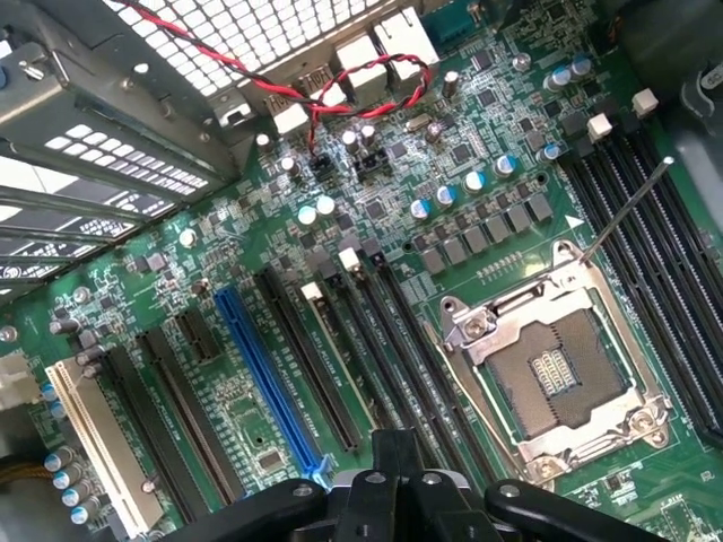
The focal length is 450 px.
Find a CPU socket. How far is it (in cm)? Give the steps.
Pixel: (546, 358)
Endpoints: (511, 292), (597, 457)
Size in the image = √((597 − 511)² + (457 − 292)²) = 186 px
True size ≈ 8.4 cm
Depth = focal length × true size / size in the image = 450 × 8.4 / 186 = 20.3 cm
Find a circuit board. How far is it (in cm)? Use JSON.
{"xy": [663, 490], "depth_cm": 20.0}
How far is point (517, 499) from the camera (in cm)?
8.8
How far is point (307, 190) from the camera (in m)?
0.21
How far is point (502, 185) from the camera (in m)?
0.20
